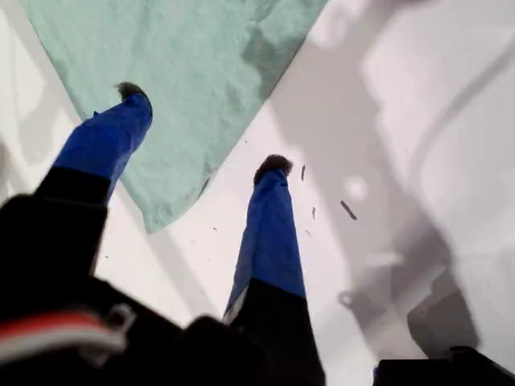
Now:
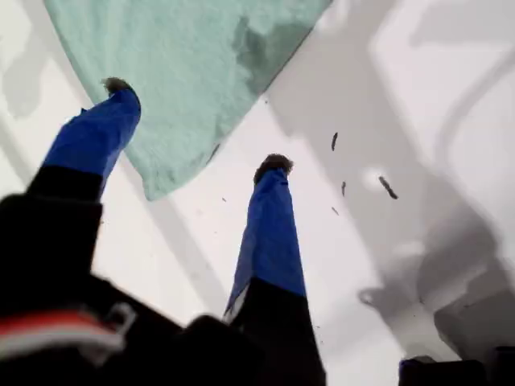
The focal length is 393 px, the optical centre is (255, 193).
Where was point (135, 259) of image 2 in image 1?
[135, 289]
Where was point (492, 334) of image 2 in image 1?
[451, 333]
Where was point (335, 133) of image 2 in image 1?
[303, 166]
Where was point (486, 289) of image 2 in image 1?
[440, 293]
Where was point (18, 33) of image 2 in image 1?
[33, 92]
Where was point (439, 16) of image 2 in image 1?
[377, 72]
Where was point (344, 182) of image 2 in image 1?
[313, 208]
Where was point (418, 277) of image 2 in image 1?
[384, 286]
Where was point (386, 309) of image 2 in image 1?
[361, 318]
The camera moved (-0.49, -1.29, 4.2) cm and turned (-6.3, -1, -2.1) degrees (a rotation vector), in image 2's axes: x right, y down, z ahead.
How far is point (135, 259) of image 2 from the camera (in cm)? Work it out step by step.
Same point in image 1: (135, 289)
Lens distortion: small
With the camera's turn undone = (135, 289) rotated by (6.3, 1, 2.1) degrees = (142, 240)
Shift in y = 240 - 259 = -19 px
Pixels from centre = 240 - 193 = 47 px
Depth = (focal length × move down - pixels from centre × move ahead) / shift = (393 × (-1.29) - 47 × 4.2) / (-19) = (-506.97 - 197.4) / (-19) = -704.37 / (-19) = 37.1 cm
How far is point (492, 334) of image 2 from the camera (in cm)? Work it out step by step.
Same point in image 1: (451, 333)
Lens distortion: small
With the camera's turn undone = (451, 333) rotated by (6.3, 1, 2.1) degrees = (449, 294)
Shift in x = 449 - 492 = -43 px
Pixels from centre = 449 - 255 = 194 px
Depth = (focal length × move right - pixels from centre × move ahead) / shift = (393 × (-0.49) - 194 × 4.2) / (-43) = (-192.57 - 814.8) / (-43) = -1007.37 / (-43) = 23.4 cm
